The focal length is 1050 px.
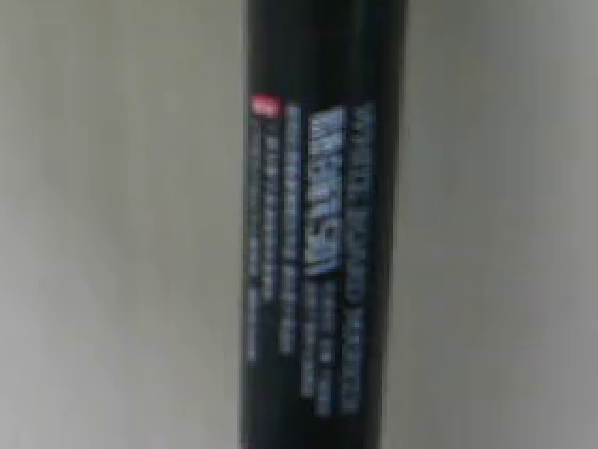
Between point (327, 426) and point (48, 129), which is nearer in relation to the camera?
point (327, 426)

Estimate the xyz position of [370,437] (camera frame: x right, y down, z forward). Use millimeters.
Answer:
(7, 20, 100)

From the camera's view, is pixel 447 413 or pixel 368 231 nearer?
pixel 368 231

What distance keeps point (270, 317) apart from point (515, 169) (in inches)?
2.03

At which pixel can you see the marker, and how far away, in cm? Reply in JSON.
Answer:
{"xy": [312, 311], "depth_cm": 9.4}

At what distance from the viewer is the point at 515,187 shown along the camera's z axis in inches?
5.29

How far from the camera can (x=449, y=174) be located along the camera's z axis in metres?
0.136

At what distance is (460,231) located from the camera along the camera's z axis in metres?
0.137

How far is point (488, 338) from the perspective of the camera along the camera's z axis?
0.139 m

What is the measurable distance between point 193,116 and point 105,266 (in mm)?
25

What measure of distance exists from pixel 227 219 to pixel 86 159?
21mm

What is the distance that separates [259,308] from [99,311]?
0.057 metres

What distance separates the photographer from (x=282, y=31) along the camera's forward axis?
0.088 metres

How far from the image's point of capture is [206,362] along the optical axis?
14.6 centimetres

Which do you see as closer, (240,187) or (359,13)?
(359,13)

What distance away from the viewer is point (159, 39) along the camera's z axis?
13.8 centimetres

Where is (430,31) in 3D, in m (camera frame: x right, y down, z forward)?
(0.016, -0.024, 0.133)

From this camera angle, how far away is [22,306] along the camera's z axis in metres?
0.149
